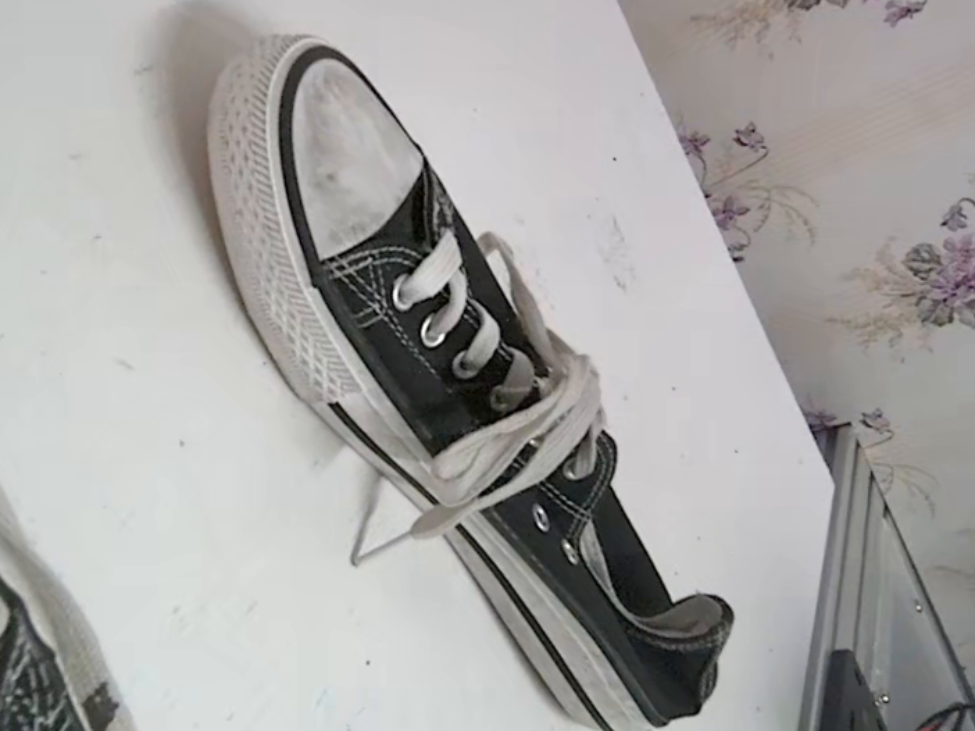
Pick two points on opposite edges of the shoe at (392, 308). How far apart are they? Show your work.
Physical span ~ 25.2 cm
Edge pixels: (218, 82), (699, 707)
Span in the image = sqrt((699 - 218)**2 + (707 - 82)**2) = 789 px
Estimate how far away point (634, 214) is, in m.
0.506
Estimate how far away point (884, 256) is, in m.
0.674
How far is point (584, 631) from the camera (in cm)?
30.4
